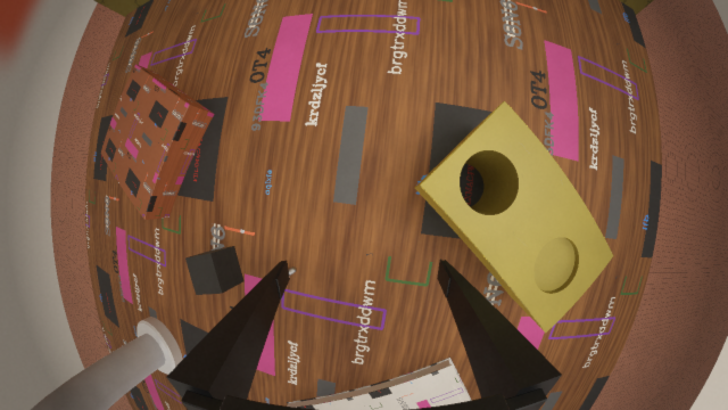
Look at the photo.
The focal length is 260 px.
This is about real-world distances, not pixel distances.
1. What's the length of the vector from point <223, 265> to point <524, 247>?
23.8 centimetres
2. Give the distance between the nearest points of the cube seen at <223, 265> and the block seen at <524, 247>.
17.9 centimetres
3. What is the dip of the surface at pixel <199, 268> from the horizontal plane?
0°
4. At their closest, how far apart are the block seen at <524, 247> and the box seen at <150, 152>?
21.5 centimetres
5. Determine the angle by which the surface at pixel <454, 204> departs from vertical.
90°
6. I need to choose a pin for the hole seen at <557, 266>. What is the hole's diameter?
3.6 centimetres
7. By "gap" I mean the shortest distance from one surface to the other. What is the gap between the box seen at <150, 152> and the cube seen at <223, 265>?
7.4 centimetres
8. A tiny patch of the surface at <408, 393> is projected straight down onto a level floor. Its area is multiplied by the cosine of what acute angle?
0°
